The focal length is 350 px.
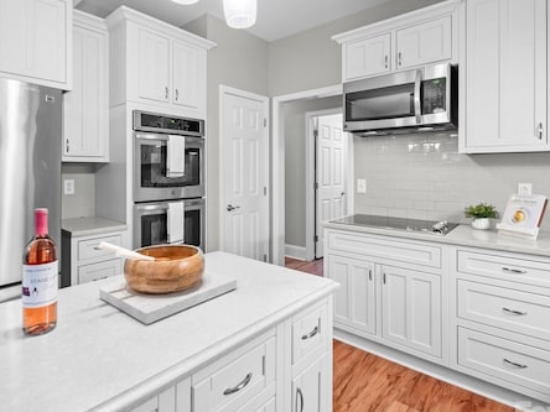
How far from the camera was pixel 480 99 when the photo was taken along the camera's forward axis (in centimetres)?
244

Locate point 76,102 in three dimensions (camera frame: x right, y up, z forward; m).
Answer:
(-1.54, 0.80, 2.52)

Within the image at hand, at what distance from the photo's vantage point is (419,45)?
2613mm

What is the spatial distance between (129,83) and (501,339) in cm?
299

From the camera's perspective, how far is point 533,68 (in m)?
2.24

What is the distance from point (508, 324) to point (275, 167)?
247 cm

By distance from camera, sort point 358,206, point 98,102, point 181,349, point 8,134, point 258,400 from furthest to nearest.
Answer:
point 358,206 → point 98,102 → point 8,134 → point 258,400 → point 181,349

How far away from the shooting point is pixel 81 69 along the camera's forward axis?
253 centimetres

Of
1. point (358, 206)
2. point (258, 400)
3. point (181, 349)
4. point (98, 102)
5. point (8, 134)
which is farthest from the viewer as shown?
point (358, 206)

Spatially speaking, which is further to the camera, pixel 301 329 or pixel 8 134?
pixel 8 134

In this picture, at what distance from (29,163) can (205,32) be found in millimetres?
2072

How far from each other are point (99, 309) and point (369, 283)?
2062 mm

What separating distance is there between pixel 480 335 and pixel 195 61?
2.96m

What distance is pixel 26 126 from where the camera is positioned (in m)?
1.86

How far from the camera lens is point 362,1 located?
10.0 feet

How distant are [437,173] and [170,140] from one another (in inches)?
86.7

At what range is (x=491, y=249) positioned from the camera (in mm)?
2200

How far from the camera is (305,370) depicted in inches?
49.9

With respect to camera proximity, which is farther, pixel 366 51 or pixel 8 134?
pixel 366 51

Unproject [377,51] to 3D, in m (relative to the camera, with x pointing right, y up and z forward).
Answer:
(0.81, 1.25, 2.80)

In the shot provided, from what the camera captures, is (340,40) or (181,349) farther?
(340,40)

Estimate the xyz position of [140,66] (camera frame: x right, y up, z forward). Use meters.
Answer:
(-1.08, 1.12, 2.63)

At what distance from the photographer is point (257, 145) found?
3796 mm
